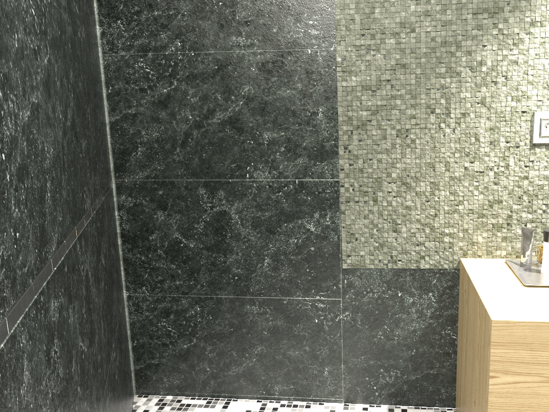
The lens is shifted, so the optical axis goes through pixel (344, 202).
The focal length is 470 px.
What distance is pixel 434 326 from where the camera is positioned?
6.97 ft

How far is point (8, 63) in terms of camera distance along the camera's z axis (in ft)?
2.46

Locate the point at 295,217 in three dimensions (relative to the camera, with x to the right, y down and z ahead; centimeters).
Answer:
(-22, 7, 209)

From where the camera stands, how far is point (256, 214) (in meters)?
2.11

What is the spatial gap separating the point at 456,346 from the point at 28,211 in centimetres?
181

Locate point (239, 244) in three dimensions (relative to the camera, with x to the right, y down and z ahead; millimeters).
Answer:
(-479, 191, 2140)

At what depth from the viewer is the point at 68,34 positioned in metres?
1.32

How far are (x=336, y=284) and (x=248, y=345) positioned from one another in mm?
529

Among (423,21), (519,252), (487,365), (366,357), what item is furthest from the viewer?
(366,357)

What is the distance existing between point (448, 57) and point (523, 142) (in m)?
0.47

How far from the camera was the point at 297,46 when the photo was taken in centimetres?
196

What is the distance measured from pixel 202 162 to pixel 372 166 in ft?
2.47

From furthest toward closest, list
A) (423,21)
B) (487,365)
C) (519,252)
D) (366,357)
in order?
(366,357), (519,252), (423,21), (487,365)

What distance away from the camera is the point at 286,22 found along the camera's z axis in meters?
1.95

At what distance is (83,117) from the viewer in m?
1.46

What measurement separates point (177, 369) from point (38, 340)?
164 cm

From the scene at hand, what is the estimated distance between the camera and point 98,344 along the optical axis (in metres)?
1.39

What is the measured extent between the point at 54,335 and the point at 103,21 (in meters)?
1.60

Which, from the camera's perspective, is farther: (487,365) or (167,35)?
(167,35)

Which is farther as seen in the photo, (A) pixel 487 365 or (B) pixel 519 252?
(B) pixel 519 252

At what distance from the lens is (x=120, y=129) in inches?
82.5

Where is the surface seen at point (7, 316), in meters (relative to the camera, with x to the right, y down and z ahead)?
(-0.47, 0.16, 0.65)
